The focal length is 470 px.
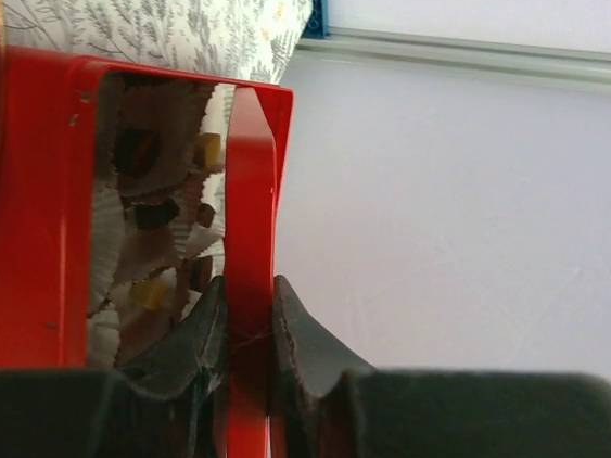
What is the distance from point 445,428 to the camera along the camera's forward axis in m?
0.033

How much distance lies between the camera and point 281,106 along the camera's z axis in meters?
0.376

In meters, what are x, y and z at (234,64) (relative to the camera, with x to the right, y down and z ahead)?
(-0.063, -0.146, 0.411)

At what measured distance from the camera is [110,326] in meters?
0.274

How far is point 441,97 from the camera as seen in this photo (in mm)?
587

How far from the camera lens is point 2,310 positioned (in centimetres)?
18.4

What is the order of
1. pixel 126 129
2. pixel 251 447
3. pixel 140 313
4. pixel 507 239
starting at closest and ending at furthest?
pixel 251 447
pixel 126 129
pixel 140 313
pixel 507 239

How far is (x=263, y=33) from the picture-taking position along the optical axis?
0.457 meters

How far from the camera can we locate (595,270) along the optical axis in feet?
1.560

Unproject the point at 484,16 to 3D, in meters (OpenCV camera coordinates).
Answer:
(0.205, -0.246, 0.565)

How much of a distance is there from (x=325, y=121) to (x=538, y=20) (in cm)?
25.8

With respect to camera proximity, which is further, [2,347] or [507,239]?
[507,239]

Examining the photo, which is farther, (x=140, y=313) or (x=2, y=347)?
(x=140, y=313)

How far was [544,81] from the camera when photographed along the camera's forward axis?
0.585 meters

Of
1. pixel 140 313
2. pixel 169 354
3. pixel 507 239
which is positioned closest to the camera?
pixel 169 354

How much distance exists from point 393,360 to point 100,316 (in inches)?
11.07

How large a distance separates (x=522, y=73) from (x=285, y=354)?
606 millimetres

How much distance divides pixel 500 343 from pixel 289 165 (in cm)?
28.7

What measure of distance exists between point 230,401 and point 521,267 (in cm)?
43.3

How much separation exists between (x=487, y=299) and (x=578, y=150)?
0.206 m

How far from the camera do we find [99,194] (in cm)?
23.9

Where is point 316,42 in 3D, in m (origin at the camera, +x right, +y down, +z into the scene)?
(0.013, -0.250, 0.631)
